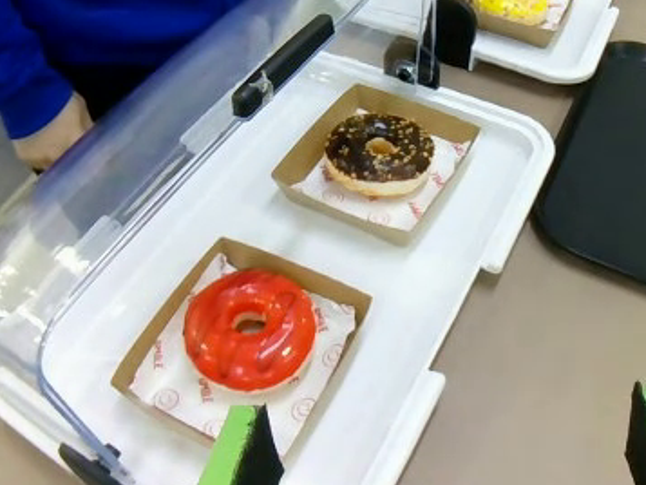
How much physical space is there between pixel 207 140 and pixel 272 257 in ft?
0.56

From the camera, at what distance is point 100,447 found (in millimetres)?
366

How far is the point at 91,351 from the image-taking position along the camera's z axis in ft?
1.57

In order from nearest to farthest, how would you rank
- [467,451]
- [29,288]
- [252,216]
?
[29,288], [467,451], [252,216]

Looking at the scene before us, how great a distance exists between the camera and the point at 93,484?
1.250 feet

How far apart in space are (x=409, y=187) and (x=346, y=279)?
0.318 ft

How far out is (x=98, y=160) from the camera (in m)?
0.34

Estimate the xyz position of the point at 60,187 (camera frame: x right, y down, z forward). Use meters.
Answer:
(-0.145, -0.029, 0.343)

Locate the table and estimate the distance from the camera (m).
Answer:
[545,366], 0.453 m

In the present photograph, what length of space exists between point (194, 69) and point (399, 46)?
0.30 m

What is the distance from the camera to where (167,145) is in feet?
1.10

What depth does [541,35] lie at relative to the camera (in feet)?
2.19

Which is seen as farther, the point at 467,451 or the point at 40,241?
the point at 467,451

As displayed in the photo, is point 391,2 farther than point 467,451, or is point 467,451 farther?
point 391,2

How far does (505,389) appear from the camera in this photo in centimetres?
44.5

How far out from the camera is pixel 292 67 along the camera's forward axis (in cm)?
35.5

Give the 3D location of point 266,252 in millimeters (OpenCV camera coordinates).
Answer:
(-42, 8, 493)

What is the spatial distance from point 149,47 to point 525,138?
1.345 ft
